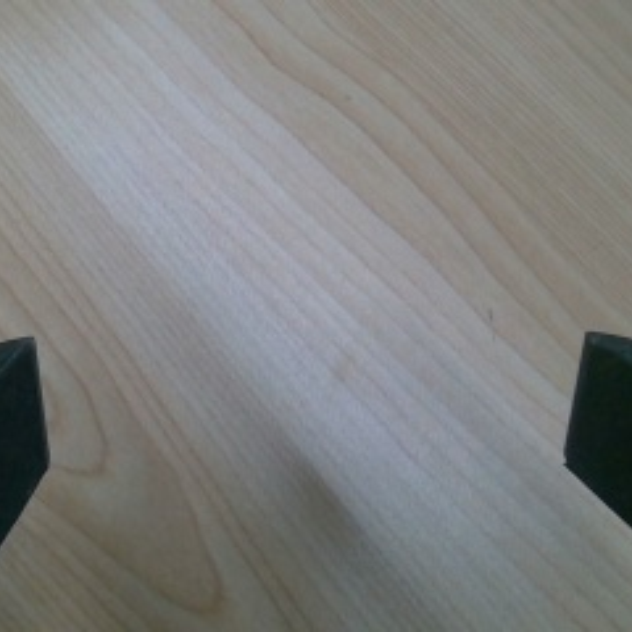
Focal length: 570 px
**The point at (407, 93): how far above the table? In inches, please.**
0.0

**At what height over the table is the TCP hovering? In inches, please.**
1.0

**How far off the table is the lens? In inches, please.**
5.1

